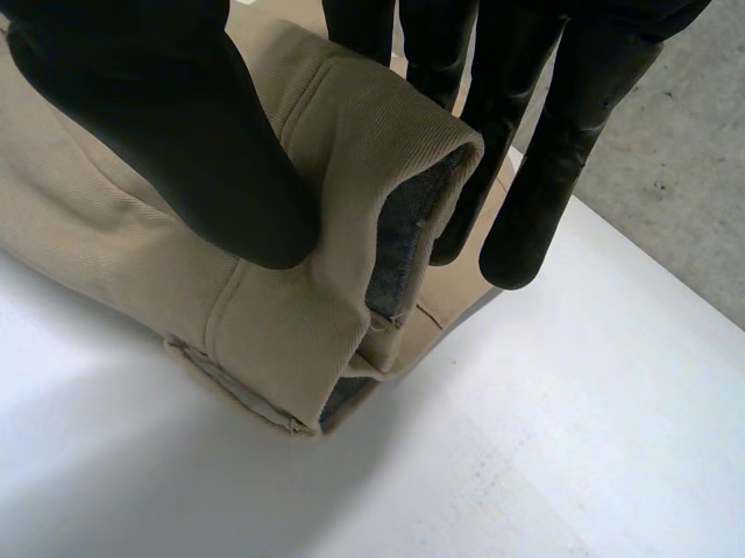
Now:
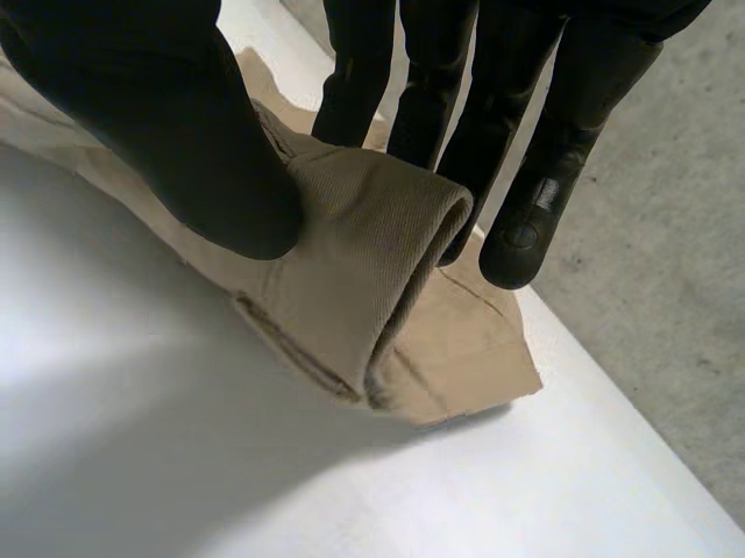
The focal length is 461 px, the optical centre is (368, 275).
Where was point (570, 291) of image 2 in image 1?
[657, 221]
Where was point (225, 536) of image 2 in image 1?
[361, 486]
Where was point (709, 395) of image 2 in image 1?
out of view
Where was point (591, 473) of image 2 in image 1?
[721, 405]
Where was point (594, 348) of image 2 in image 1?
[692, 279]
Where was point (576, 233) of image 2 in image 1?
[656, 157]
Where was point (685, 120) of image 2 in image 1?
out of view
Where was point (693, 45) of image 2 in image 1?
out of view
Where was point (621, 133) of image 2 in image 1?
[696, 35]
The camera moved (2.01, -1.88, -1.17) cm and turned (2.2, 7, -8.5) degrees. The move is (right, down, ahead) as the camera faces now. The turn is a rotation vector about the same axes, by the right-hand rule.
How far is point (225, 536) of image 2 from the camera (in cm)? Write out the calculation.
Same point in image 1: (361, 486)
Lens distortion: small
Corrected for the turn = (361, 486) rotated by (-2.2, -7, 8.5) degrees = (270, 503)
Parallax in x = 270 − 225 = 45 px
Pixels from centre = 270 − 368 = -98 px
Depth = (focal length × move right − pixels from centre × move ahead) / parallax = (461 × 2.01 − (-98) × (-1.17)) / 45 = (926.61 − 114.66) / 45 = 811.95 / 45 = 18.0 cm
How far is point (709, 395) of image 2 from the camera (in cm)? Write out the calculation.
Same point in image 1: out of view, so can't triangulate
Depth by eye ≈ 59.6 cm
